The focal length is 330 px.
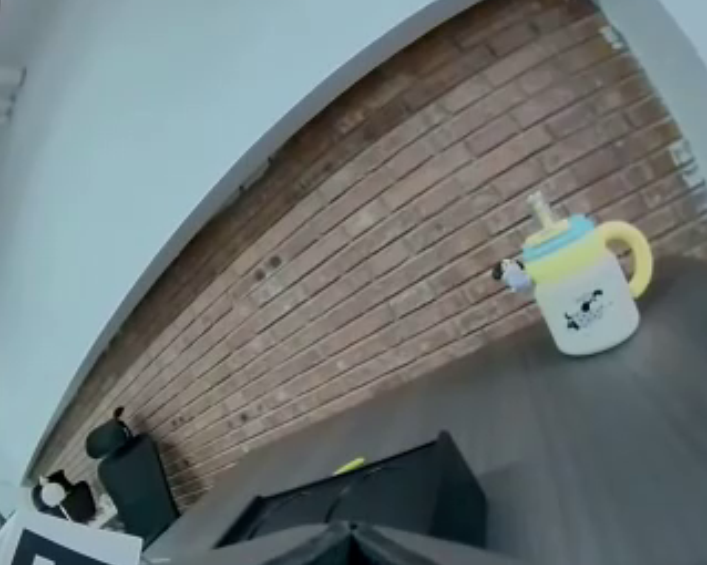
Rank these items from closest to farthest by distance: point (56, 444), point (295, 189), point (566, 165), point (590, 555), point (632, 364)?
point (590, 555)
point (632, 364)
point (566, 165)
point (295, 189)
point (56, 444)

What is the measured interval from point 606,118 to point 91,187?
4.920 feet

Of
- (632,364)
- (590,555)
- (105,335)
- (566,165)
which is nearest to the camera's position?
(590,555)

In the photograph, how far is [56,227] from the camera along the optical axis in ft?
3.691

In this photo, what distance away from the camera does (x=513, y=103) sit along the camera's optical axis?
2.324ft

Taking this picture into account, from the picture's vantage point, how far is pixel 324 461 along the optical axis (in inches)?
20.74

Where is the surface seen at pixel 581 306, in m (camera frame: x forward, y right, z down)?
(0.359, 0.272, 0.019)

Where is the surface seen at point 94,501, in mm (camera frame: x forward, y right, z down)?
(1602, -1795, 1396)

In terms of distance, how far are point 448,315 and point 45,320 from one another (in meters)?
1.774

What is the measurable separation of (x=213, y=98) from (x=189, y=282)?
1.887ft

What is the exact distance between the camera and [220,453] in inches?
45.18

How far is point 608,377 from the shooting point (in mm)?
302

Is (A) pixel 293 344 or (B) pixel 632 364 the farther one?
(A) pixel 293 344

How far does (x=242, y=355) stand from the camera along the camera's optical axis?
1.037 metres

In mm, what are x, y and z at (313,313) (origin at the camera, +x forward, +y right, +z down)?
(933, -112, 85)

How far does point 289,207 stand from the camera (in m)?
0.918

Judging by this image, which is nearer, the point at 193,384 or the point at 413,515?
the point at 413,515

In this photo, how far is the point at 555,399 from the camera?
1.073 ft

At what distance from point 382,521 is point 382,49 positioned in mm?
853

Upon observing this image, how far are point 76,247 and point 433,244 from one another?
127.4 cm

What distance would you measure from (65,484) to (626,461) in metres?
2.645

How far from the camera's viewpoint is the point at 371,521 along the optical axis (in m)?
0.191

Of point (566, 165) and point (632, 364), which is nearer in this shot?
point (632, 364)
